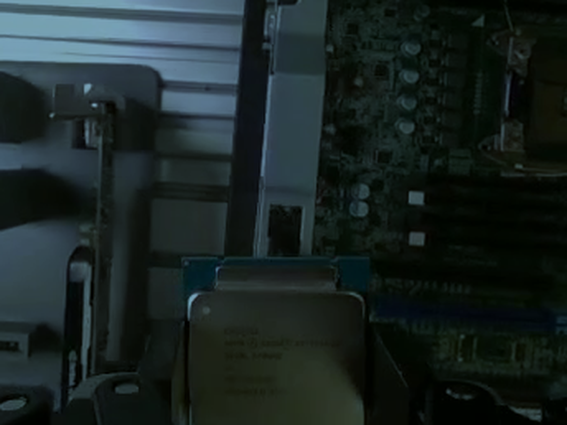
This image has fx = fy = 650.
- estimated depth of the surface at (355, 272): 15.1 centimetres
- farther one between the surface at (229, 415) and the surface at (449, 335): the surface at (449, 335)
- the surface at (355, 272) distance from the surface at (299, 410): 3.3 centimetres
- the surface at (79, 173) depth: 35.5 centimetres
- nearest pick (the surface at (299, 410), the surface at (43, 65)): the surface at (299, 410)
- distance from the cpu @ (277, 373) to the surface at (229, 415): 1.4 centimetres
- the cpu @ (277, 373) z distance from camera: 14.2 centimetres
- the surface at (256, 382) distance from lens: 14.2 centimetres
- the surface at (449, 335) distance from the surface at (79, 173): 21.9 centimetres
